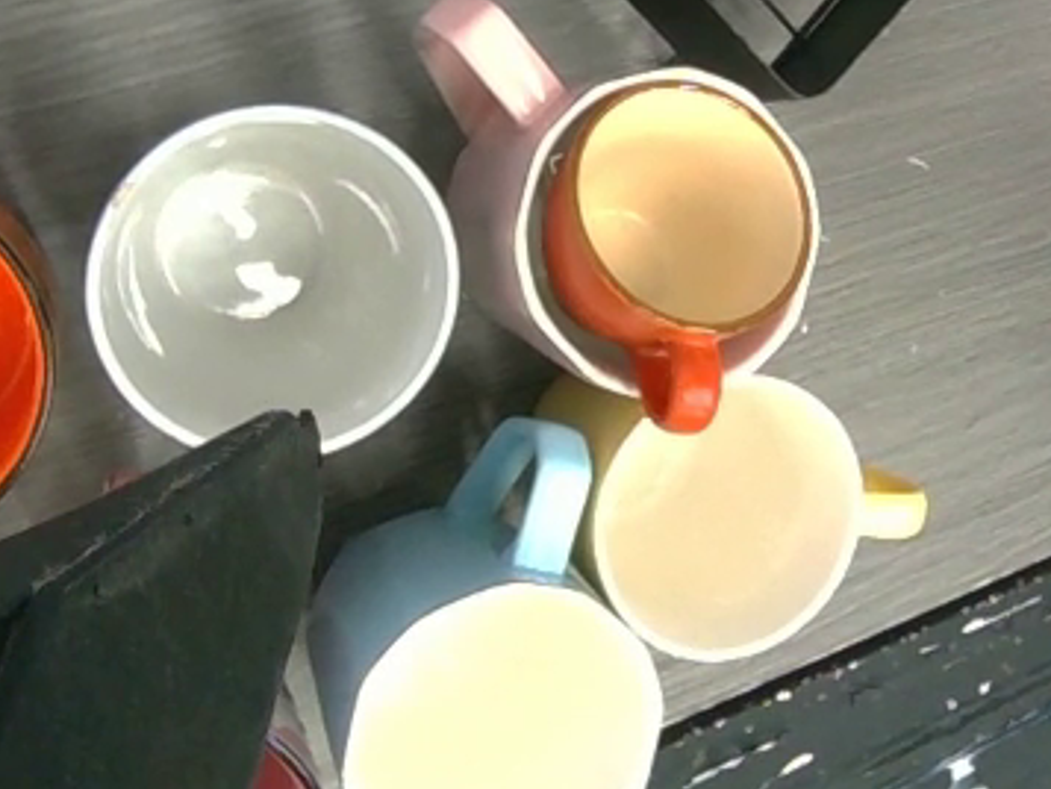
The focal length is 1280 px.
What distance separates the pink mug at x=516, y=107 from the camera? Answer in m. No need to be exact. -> 0.31 meters.
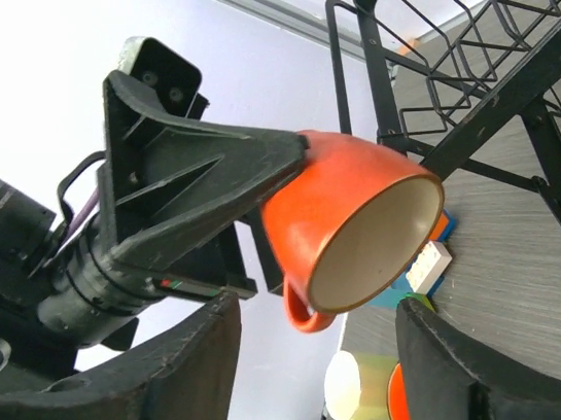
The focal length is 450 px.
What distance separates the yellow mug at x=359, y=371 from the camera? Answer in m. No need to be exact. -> 0.50 meters.
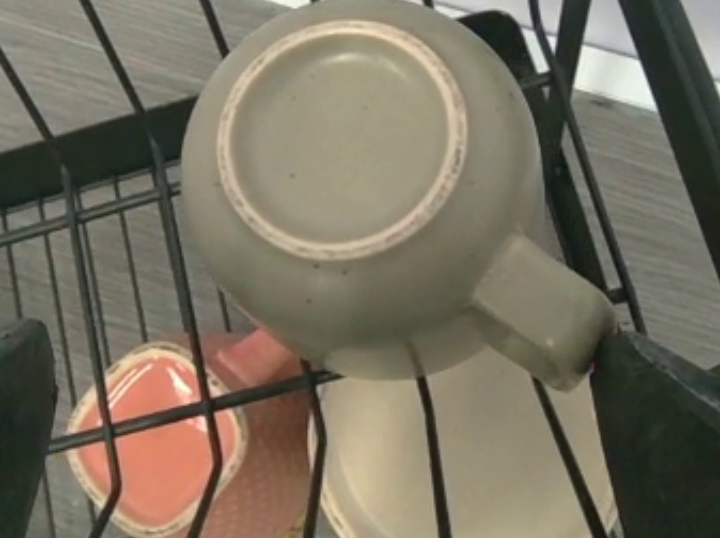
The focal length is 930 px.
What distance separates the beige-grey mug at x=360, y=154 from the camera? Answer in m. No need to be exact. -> 0.14 meters.
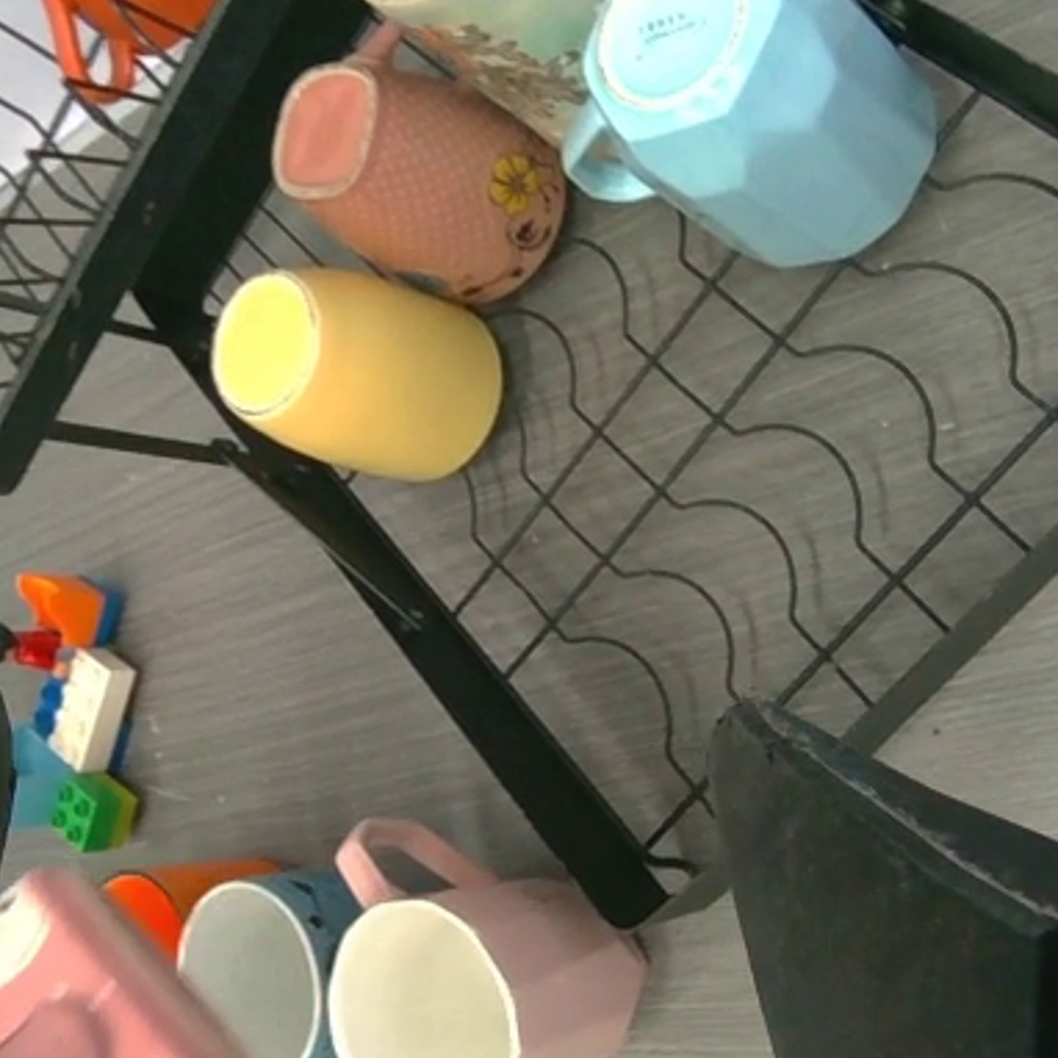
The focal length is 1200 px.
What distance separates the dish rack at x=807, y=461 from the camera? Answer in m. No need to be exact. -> 0.43 meters.
